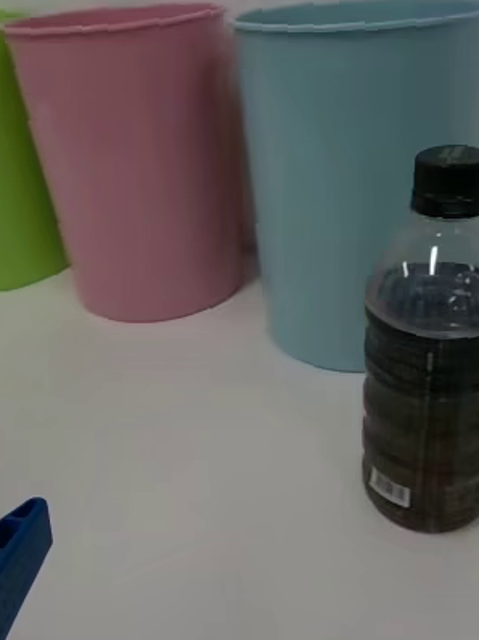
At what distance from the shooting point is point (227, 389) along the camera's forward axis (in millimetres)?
432

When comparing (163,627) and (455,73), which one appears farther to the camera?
(455,73)

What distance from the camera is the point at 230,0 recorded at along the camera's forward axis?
20.18 inches

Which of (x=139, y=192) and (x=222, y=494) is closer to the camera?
(x=222, y=494)

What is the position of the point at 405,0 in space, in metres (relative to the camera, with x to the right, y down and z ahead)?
(0.117, -0.224, 0.437)

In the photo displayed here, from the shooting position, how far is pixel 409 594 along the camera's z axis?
282 millimetres

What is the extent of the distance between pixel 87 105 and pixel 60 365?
187 mm

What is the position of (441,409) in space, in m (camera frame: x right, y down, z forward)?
(0.087, 0.039, 0.267)

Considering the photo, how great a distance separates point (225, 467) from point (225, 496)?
23mm

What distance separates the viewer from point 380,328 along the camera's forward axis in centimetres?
26.9

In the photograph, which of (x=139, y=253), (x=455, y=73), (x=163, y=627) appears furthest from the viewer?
(x=139, y=253)

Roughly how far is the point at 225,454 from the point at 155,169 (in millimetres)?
213

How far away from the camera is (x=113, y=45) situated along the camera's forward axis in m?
0.41

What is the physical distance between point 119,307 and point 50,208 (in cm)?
14.2

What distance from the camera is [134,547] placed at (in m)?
0.32

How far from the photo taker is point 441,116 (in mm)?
352

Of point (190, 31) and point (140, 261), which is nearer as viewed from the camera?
point (190, 31)

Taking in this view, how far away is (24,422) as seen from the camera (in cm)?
42.3

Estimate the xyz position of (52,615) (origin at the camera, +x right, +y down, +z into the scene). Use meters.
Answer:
(-0.086, 0.137, 0.293)

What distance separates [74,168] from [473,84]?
277 millimetres

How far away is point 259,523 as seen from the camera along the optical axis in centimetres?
32.8

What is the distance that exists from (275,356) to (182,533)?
168 mm

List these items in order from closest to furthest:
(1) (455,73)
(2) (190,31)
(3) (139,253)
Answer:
1. (1) (455,73)
2. (2) (190,31)
3. (3) (139,253)
